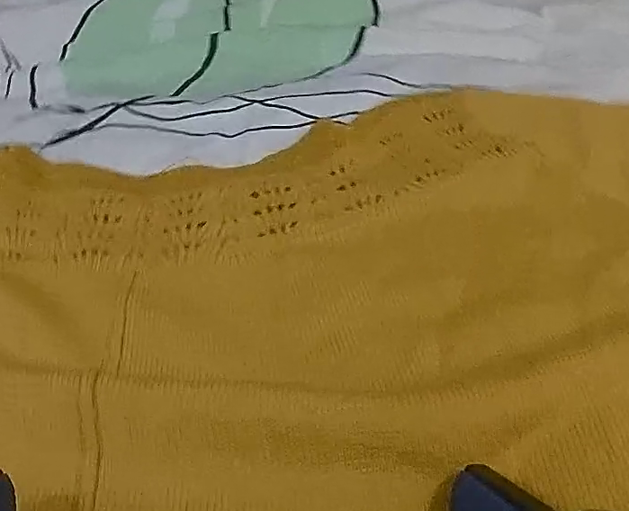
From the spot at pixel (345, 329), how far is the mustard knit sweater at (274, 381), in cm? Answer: 2.6
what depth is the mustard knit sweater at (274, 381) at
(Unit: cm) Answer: 16.4
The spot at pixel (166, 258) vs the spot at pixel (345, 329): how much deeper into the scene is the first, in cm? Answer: 3.7
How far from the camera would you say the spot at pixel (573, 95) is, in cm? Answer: 32.4
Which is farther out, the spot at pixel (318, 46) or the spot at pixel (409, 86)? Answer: spot at pixel (318, 46)
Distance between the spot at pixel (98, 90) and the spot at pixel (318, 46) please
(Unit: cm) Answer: 14.1
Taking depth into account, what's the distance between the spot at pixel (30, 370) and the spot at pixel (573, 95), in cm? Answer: 28.6
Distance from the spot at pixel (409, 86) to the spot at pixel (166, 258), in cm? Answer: 18.3
